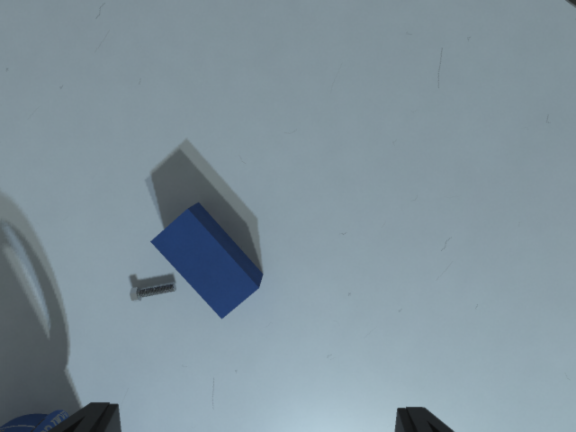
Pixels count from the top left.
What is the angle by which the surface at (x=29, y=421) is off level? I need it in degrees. 81
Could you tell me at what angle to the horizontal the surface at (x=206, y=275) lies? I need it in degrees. 0
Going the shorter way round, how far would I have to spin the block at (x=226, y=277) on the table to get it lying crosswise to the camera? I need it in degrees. 49
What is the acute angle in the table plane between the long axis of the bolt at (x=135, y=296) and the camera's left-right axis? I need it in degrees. 12
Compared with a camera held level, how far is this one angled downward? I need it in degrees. 81
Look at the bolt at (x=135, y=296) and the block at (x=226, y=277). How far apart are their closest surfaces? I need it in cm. 1.6
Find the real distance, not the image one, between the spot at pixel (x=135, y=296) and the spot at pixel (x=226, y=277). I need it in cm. 6.4
